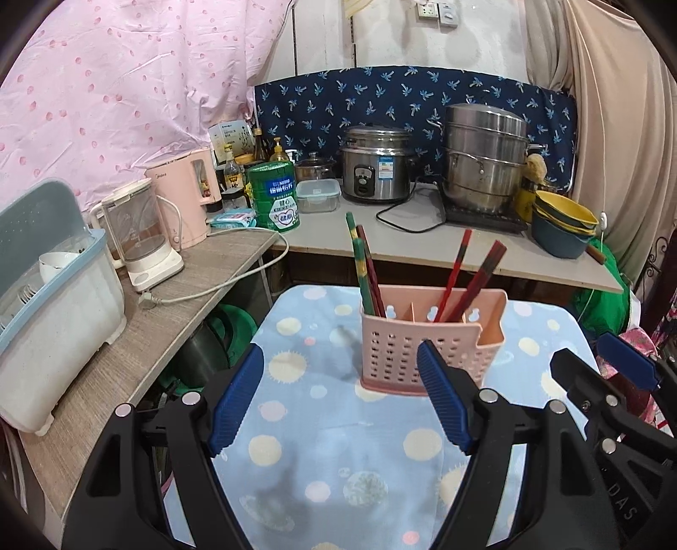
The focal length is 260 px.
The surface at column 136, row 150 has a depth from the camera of 0.52 m.
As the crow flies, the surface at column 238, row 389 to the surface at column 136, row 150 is 0.81 m.
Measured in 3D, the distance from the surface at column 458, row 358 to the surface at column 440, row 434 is 0.11 m.
